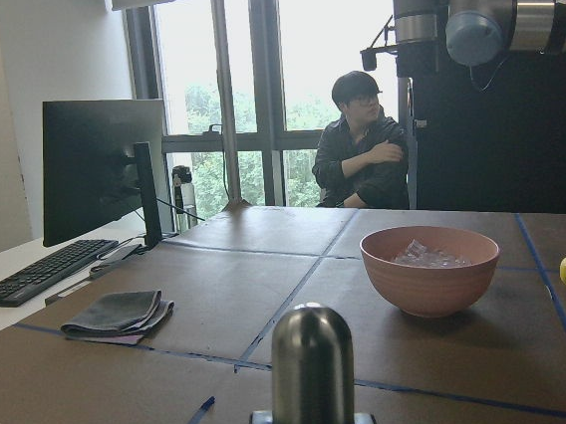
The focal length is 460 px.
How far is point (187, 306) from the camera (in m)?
0.762
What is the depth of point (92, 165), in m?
1.112
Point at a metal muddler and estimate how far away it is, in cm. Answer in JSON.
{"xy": [312, 347], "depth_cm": 14.3}
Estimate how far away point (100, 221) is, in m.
1.163
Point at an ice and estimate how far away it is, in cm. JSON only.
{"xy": [418, 256], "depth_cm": 71.8}
